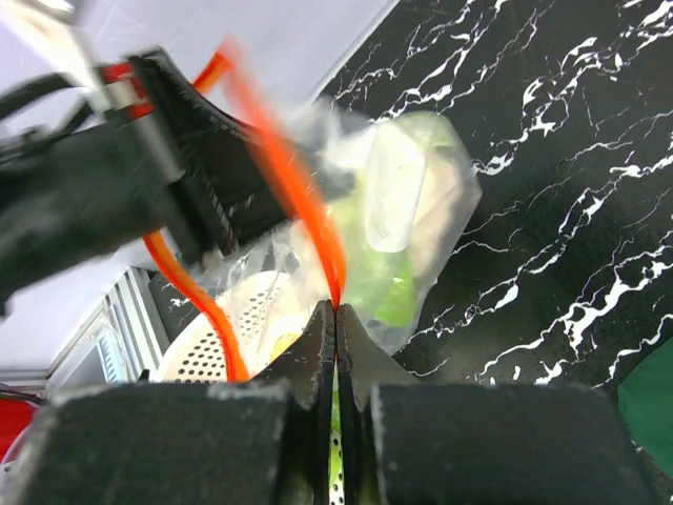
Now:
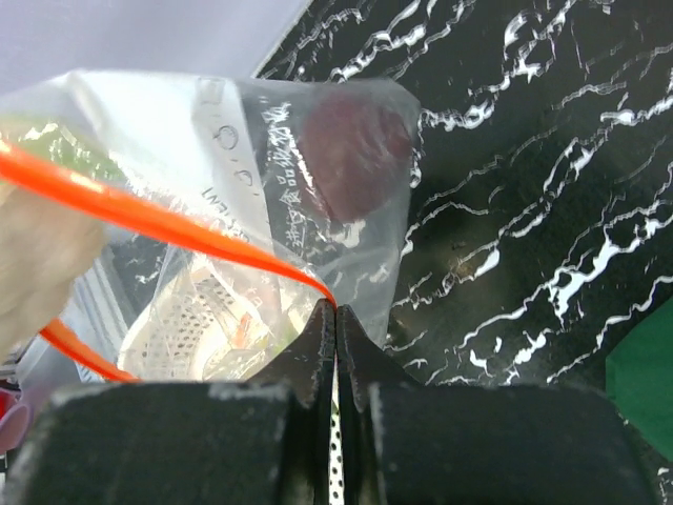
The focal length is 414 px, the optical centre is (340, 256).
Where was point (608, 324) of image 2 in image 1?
[620, 356]
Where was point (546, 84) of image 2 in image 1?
[560, 139]
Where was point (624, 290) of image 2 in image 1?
[634, 325]
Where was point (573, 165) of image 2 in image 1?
[586, 211]
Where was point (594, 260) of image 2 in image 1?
[606, 296]
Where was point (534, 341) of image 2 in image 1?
[551, 370]
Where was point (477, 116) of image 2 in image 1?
[498, 164]
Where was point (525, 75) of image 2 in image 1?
[541, 130]
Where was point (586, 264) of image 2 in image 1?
[598, 300]
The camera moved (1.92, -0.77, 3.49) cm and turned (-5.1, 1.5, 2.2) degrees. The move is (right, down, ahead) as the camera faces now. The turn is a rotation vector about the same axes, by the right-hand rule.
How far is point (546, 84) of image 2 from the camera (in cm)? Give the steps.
In image 1: (560, 139)
Lens distortion: small
Corrected for the turn = (560, 139) rotated by (5.1, -1.5, -2.2) degrees = (547, 92)
Disparity in y = 92 - 84 = 8 px, too small to triangulate
Depth by eye ≈ 32.3 cm
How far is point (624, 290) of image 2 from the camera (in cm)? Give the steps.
In image 1: (634, 325)
Lens distortion: small
Corrected for the turn = (634, 325) rotated by (5.1, -1.5, -2.2) degrees = (617, 276)
Disparity in y = 276 - 290 = -14 px
Pixels from centre = 276 - 256 = 20 px
Depth = (focal length · move down - pixels from centre · move ahead) / disparity = (414 · (-0.77) - 20 · 3.49) / (-14) = (-318.78 - 69.8) / (-14) = -388.58 / (-14) = 27.8 cm
